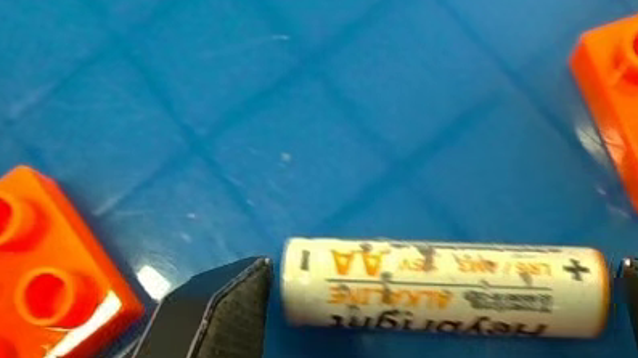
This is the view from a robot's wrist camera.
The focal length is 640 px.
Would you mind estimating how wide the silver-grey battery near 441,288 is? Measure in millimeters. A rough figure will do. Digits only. 14
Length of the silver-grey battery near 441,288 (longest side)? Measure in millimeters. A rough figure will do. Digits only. 52
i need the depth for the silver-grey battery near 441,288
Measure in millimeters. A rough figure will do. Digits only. 99
